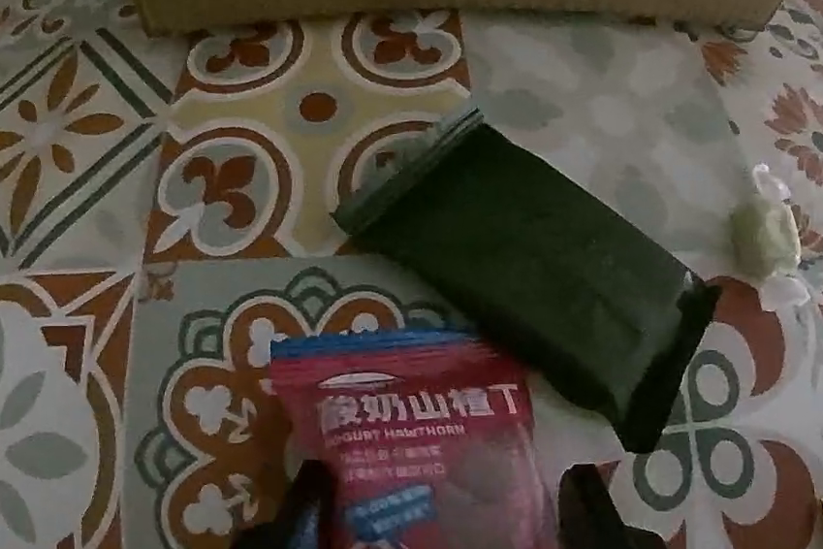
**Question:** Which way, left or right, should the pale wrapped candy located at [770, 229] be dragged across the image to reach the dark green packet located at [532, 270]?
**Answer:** Left.

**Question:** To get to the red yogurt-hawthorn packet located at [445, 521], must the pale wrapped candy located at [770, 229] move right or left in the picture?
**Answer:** Left.

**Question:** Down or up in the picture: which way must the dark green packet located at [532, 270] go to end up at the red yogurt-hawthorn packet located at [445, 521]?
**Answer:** Down.

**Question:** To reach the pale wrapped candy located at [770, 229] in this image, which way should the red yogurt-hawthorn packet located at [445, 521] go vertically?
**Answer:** Up.

